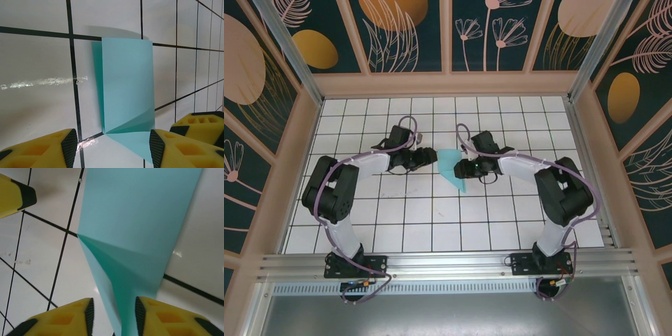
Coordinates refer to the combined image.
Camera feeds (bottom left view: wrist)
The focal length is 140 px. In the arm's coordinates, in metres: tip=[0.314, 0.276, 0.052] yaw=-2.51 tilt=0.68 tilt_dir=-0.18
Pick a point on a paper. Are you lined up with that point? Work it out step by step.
Paper: pixel (139, 227)
Where the gripper would land if lowered vertically: (135, 291)
Offset right in the image ~ 0.006 m
Offset up in the image ~ 0.057 m
Image right, in the arm's axes = (cos(yaw), sin(yaw)) = (cos(-2.51), sin(-2.51)) = (-0.807, -0.590)
Image up, in the arm's axes = (-sin(yaw), cos(yaw)) = (0.590, -0.807)
Move = offset right * image right + offset up * image up = 0.006 * (-0.807, -0.590) + 0.057 * (0.590, -0.807) = (0.029, -0.050) m
Goal = tip + move = (0.314, 0.276) + (0.029, -0.050) = (0.343, 0.226) m
Distance to move = sqrt(0.029**2 + (-0.050)**2) = 0.058 m
Lined up (within 0.02 m)? 0.058 >= 0.02, so no
